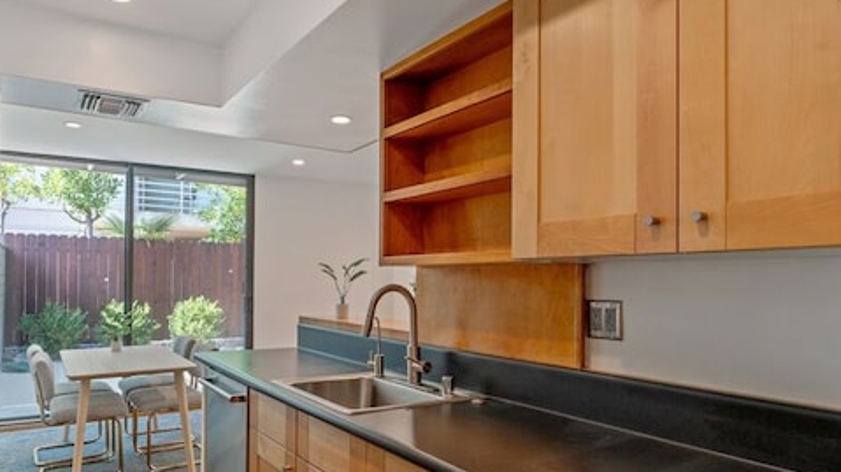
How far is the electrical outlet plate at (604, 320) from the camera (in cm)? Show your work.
Opposite edges: (604, 300), (604, 340)
Actual size ≈ 11.8 cm
Size in the image = 340 - 300 = 40 px
Focal length ≈ 580 px
Depth = focal length * actual size / size in the image = 580 * 11.8 / 40 = 171.1 cm
